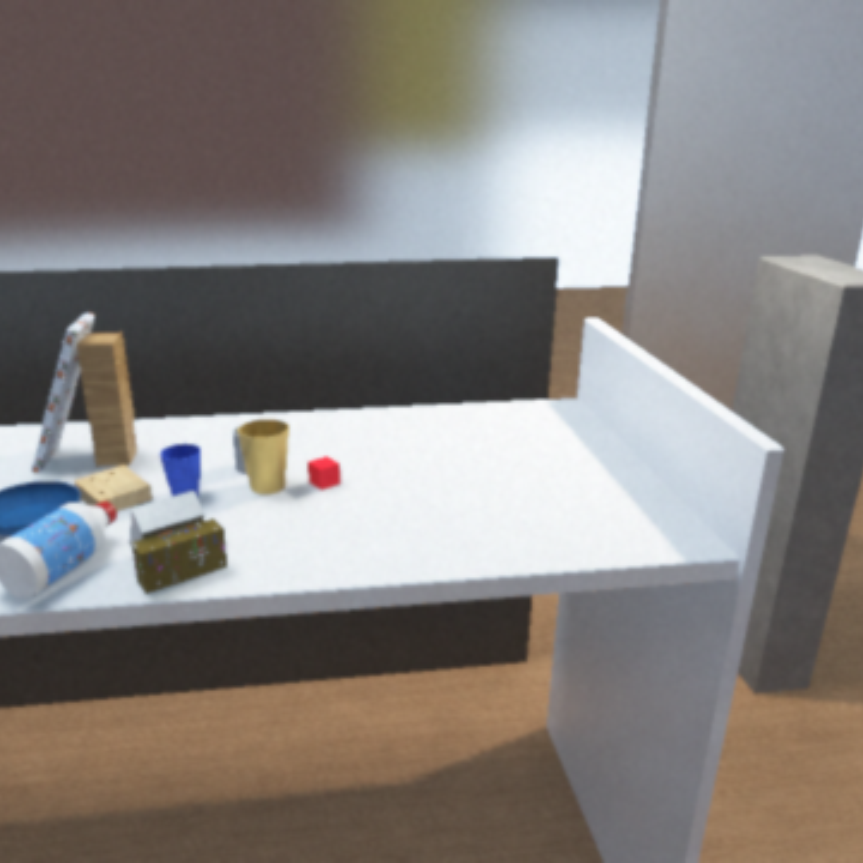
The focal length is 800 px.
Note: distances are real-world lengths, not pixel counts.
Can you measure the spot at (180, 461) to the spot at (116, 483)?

10.6 cm

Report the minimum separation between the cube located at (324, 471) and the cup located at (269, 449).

2.7 cm

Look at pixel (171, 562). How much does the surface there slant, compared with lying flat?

90°

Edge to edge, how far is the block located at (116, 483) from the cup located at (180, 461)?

2.0 cm

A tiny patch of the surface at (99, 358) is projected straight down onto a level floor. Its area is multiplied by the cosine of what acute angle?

90°

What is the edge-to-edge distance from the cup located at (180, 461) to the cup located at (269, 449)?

5.1 cm

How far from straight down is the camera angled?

67°

